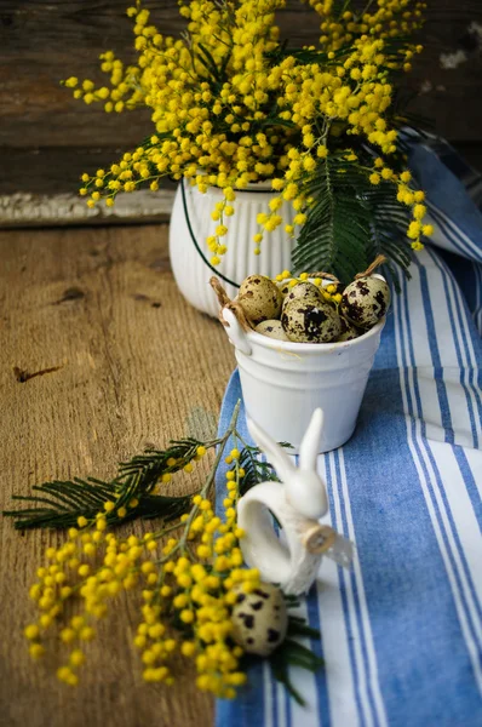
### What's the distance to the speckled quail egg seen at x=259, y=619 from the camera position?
46.9cm.

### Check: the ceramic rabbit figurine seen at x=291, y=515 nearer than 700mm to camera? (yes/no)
Yes.

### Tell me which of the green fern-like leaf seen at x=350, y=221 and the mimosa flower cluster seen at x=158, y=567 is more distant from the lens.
The green fern-like leaf.

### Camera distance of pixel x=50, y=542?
54.1cm.

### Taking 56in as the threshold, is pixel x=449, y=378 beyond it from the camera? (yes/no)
No.

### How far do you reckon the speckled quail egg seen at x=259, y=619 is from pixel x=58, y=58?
49.4cm.

